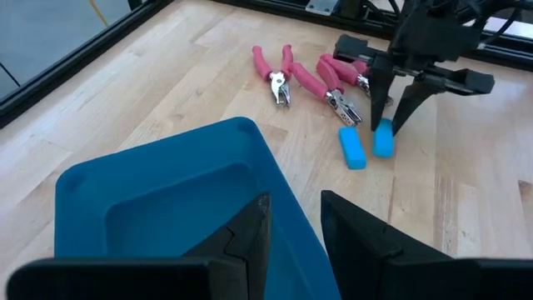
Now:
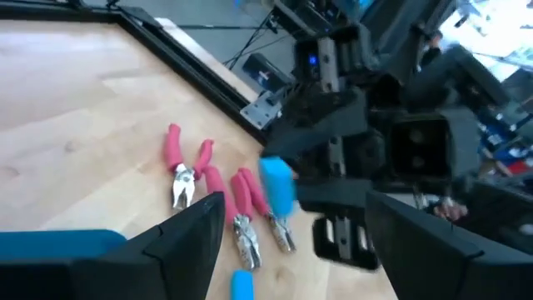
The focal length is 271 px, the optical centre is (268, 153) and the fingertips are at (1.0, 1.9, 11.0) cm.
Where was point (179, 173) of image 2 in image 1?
[273, 80]
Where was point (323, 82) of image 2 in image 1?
out of view
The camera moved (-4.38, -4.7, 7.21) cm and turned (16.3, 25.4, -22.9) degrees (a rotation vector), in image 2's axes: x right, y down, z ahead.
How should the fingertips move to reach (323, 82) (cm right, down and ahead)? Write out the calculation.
Same point in image 1: out of view, so can't triangulate
Depth: about 20.0 cm
Right of the camera = (x - centre x) * depth / focal length = (323 - 268) * 20.0 / 271 = 4.1 cm
Down from the camera = (y - centre y) * depth / focal length = (82 - 153) * 20.0 / 271 = -5.2 cm
Offset = (right, down, depth) - fingertips = (4.1, -5.2, 20.0) - (1.0, 1.9, 11.0) = (3.1, -7.1, 9.0) cm
Between the fingers? no
